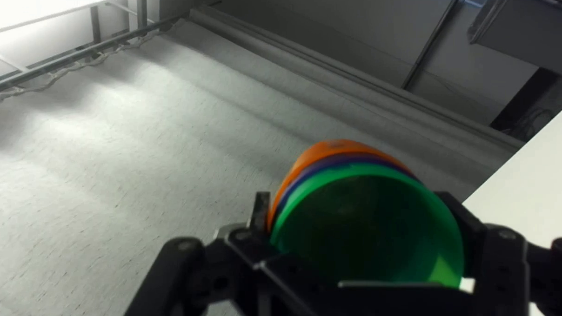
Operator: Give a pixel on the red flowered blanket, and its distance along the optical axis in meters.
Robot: There isn't a red flowered blanket in this view.
Operator: What's the distance from my viewpoint to the green cup at (366,216)?
Robot: The camera is separated from the green cup at (366,216) by 0.19 meters.
